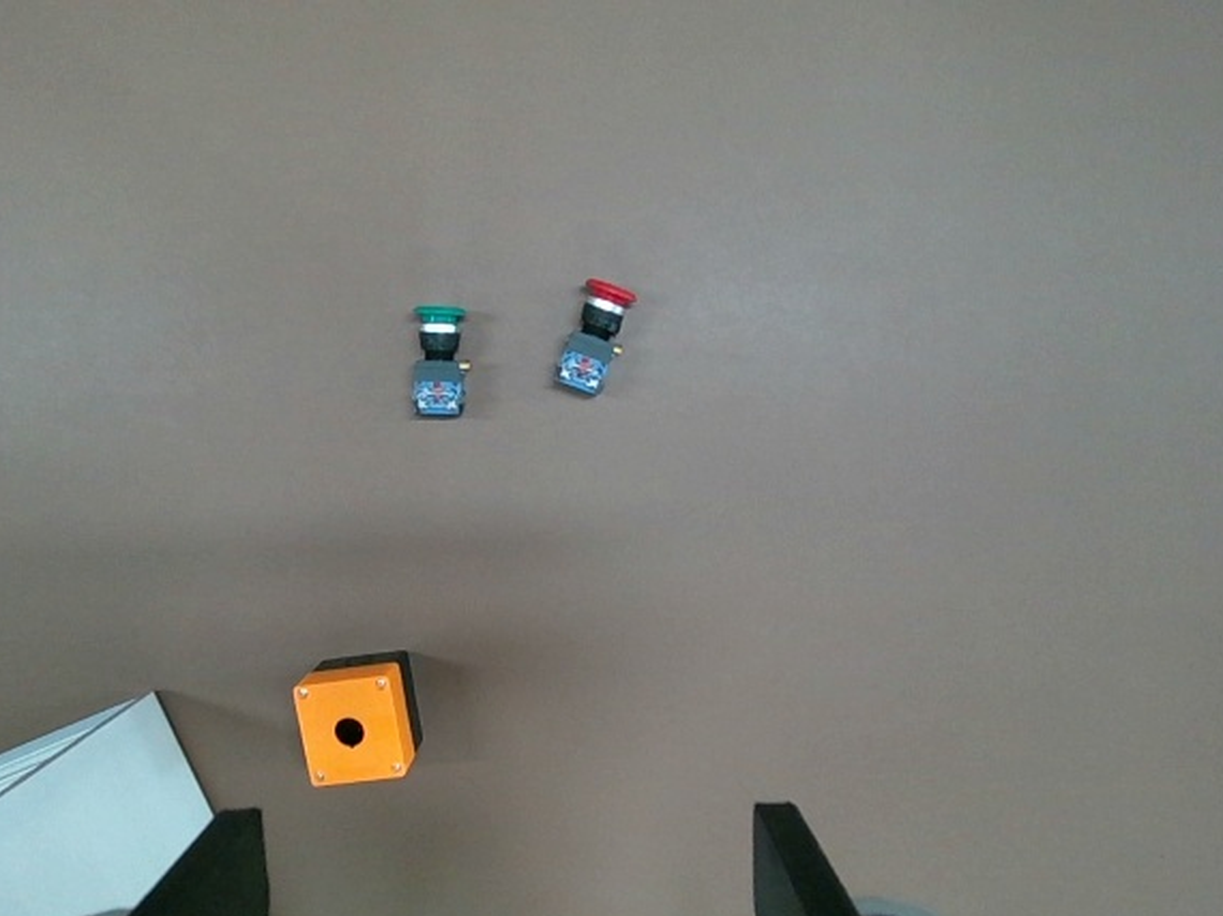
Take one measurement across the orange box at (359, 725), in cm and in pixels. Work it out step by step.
Physical size ≈ 9.4 cm
Edge pixels: (348, 657), (368, 779)
Apparent size = sqrt((368 - 348)^2 + (779 - 657)^2) = 124 px
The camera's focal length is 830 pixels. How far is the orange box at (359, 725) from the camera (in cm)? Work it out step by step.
Depth = focal length * physical size / apparent size = 830 * 9.4 / 124 = 62.9 cm
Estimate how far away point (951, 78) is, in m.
0.57
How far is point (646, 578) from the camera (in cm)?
63.8
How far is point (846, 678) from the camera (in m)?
0.64
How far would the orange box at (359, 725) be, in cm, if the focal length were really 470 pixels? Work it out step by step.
Depth = focal length * physical size / apparent size = 470 * 9.4 / 124 = 35.6 cm
